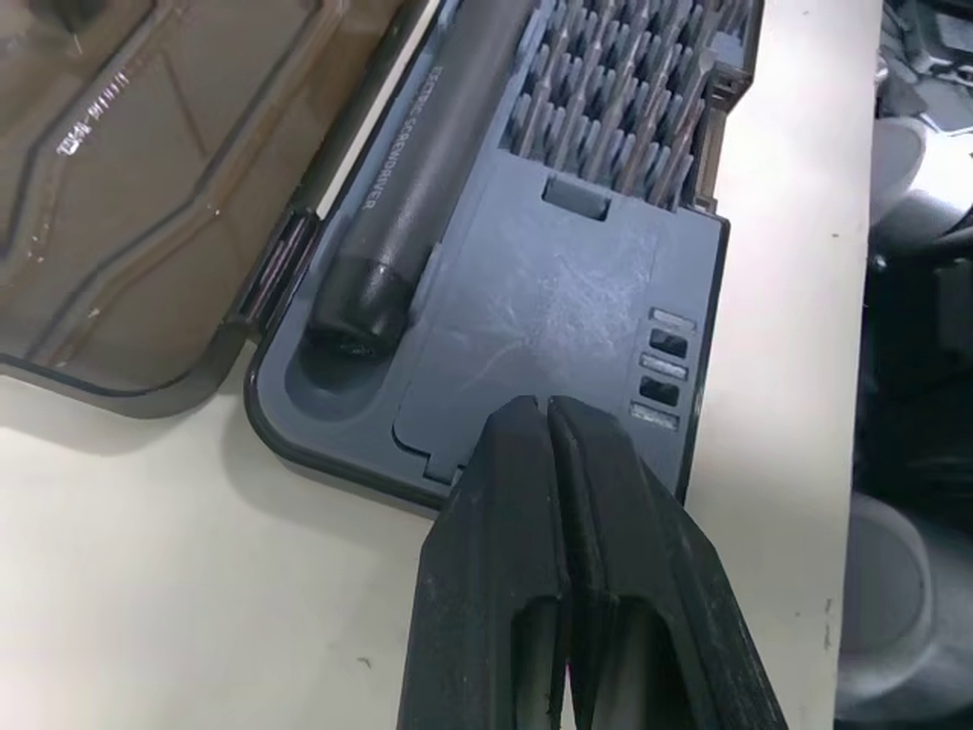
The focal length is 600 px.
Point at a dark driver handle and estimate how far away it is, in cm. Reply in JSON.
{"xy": [418, 166], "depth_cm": 11.6}
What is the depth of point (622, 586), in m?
0.058
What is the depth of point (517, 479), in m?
0.070
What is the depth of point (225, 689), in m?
0.098
